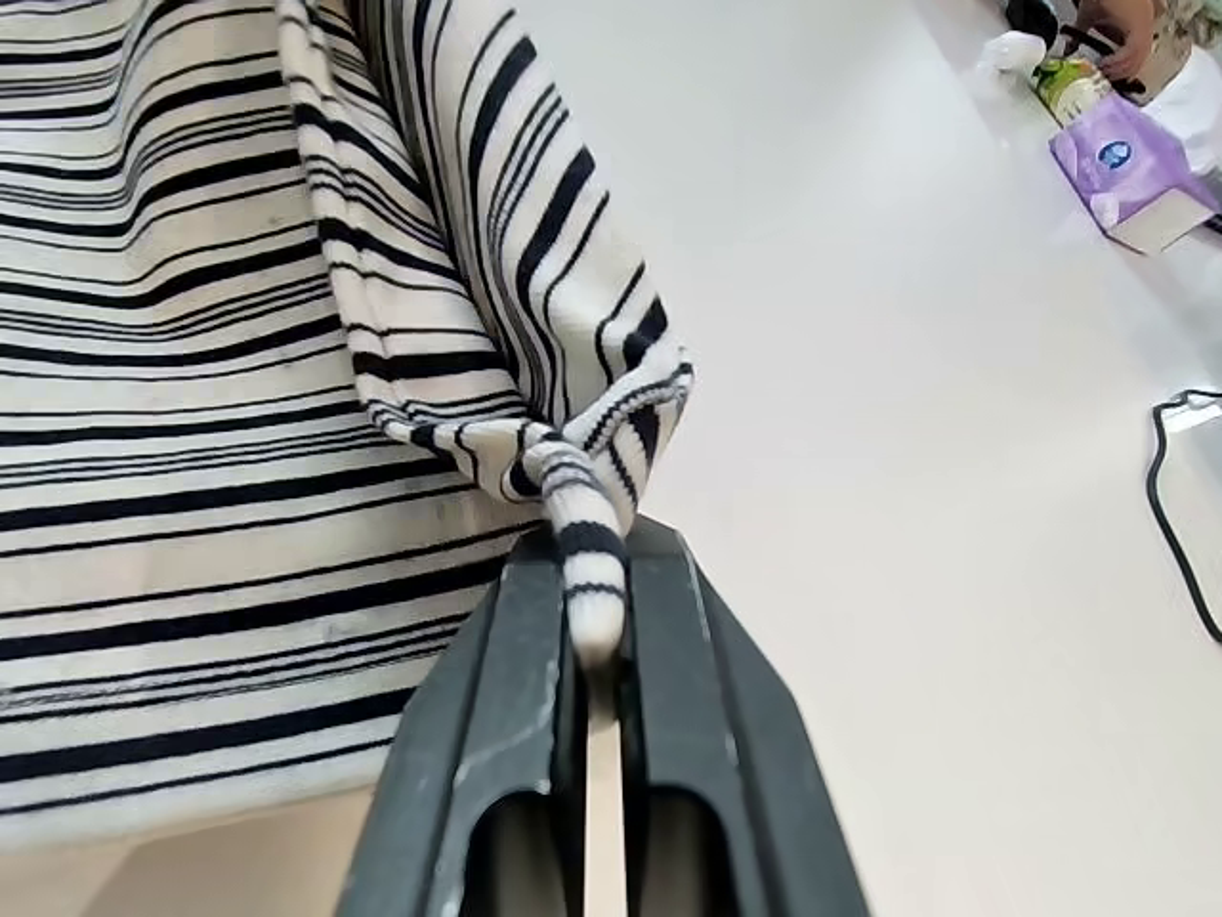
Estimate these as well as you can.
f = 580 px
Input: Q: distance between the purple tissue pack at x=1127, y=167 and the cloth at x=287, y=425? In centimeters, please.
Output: approximately 71.2 cm
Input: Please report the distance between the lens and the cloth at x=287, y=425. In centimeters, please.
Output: approximately 12.1 cm
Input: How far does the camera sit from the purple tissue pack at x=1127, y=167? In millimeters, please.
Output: approximately 509 mm
